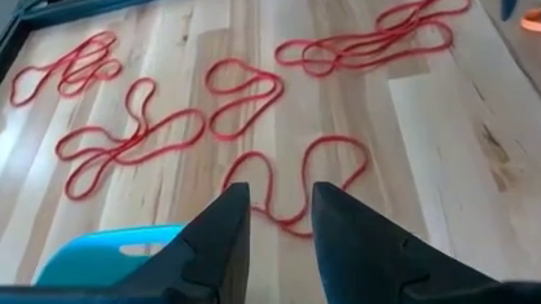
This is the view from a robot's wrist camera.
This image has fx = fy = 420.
In terms of distance to the camera, which is greater: the spot at pixel x=209, y=97 or the spot at pixel x=165, y=34? Tell me briefly.
Farther: the spot at pixel x=165, y=34

If I drew a straight line from the spot at pixel x=287, y=126 to the spot at pixel x=165, y=34, how long would it be? Tell me briefly.
Roughly 199 mm in a straight line.

which one is more distant the spot at pixel x=201, y=192 or the spot at pixel x=181, y=285
Answer in a sentence.
It's the spot at pixel x=201, y=192.

Camera-to-spot at pixel x=452, y=32 range? Answer in a sentence.
The spot at pixel x=452, y=32 sits about 333 mm away.

I'm wondering how far the spot at pixel x=181, y=285 is from the spot at pixel x=201, y=192. Answer in a sentence.
I'd say 245 mm.

Distance, the spot at pixel x=452, y=32 to the spot at pixel x=209, y=97? Tell me briefly.
Approximately 203 mm.

